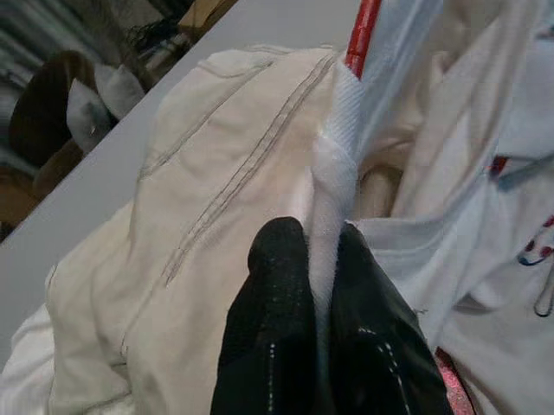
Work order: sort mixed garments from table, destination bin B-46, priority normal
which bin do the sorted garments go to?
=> The sorted garments go to bin B-46.
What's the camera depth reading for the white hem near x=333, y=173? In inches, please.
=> 2.8
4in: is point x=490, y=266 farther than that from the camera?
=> yes
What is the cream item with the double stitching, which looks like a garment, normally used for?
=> It looks like clothing, which is normally worn to cover the body.
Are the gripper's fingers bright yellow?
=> No, the gripper's fingers are black.
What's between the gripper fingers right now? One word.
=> Fabric
